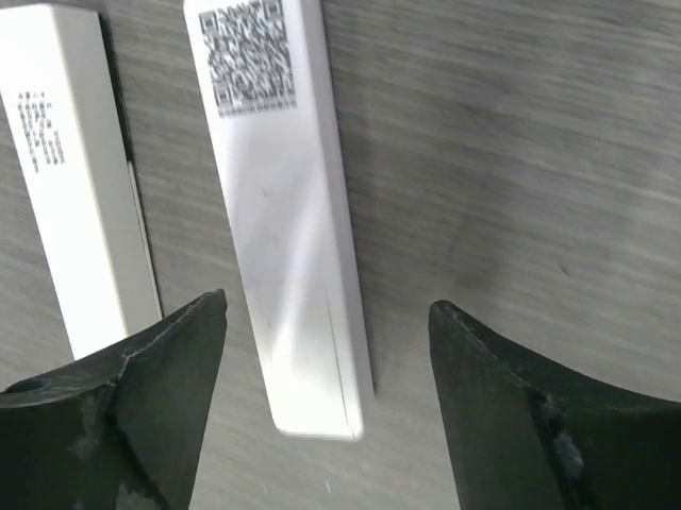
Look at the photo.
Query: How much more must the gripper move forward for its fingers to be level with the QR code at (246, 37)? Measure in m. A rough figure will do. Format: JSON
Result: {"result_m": 0.05}
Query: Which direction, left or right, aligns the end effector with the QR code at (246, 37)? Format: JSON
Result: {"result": "left"}
